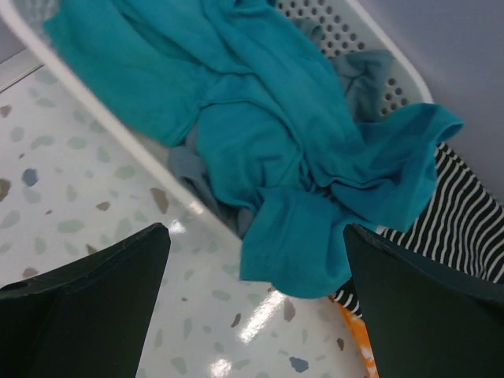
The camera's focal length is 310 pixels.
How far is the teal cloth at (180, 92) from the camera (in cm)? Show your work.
True span ≈ 31.8 cm
Edge pixels: (56, 15), (401, 229)
Apparent span = √((401 - 56)² + (229 - 15)²) = 406 px
Distance from the camera = focal length × true span / apparent span = 310 × 31.8 / 406 = 24.3 cm
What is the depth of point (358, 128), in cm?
31.1
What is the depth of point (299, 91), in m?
0.25
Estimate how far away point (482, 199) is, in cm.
32.1
